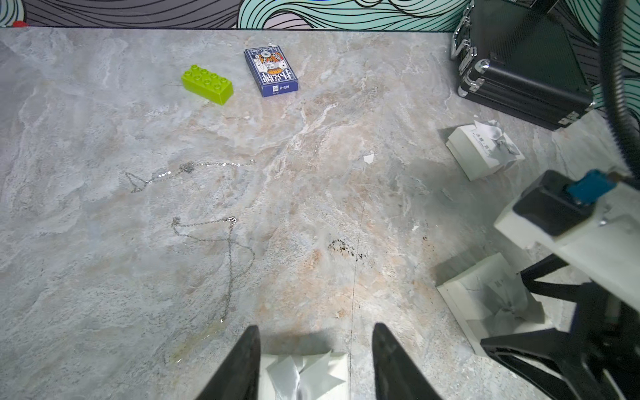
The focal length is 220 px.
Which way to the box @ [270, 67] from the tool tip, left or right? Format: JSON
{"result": "left"}
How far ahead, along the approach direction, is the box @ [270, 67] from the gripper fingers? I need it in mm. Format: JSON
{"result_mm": 351}
